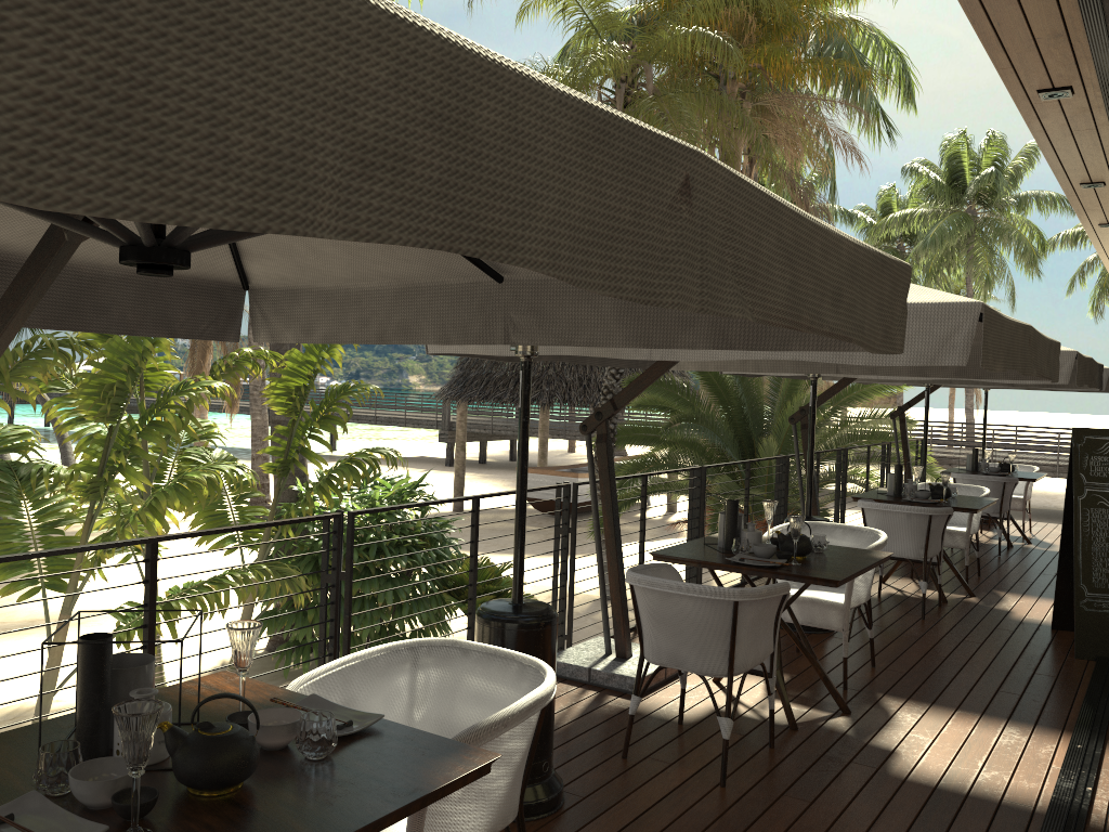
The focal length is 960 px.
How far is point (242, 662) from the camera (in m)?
2.167
